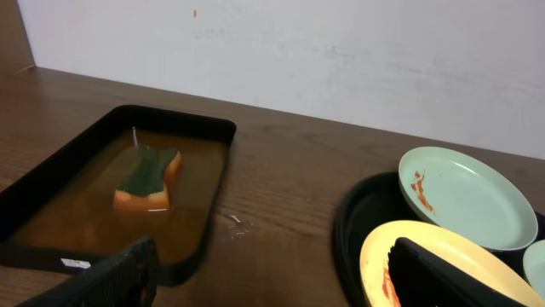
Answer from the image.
The Euclidean distance from the gripper fingertips to the tray seen at (52, 176) is 12.4 inches.
